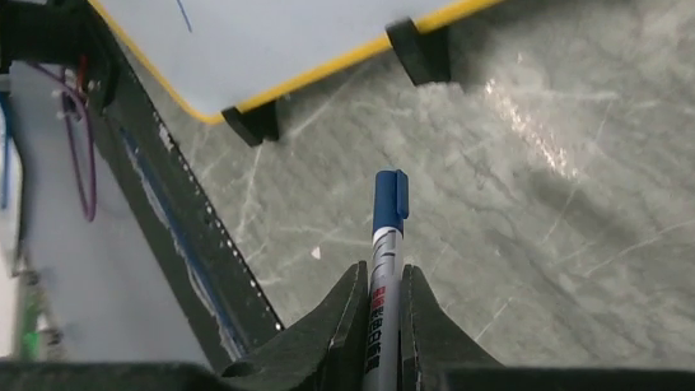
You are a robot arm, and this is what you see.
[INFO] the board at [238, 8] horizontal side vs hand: Left.
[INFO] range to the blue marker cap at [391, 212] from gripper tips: 4 centimeters.
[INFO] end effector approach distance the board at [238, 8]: 17 centimeters.
